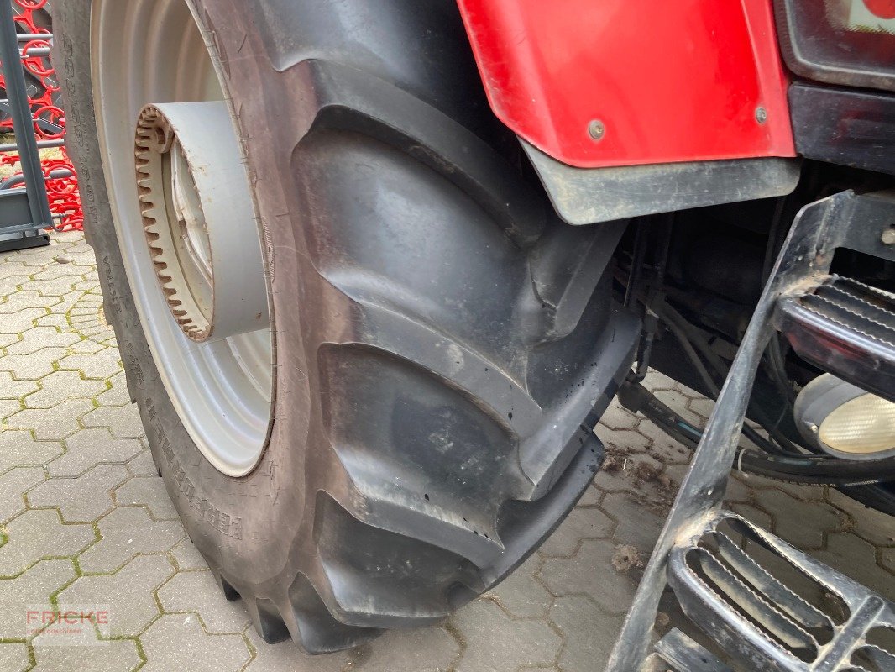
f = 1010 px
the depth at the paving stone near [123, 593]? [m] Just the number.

1.93

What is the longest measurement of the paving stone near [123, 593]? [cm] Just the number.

22

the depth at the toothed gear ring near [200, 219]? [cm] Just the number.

179

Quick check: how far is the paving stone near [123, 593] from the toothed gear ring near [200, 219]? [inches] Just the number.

29

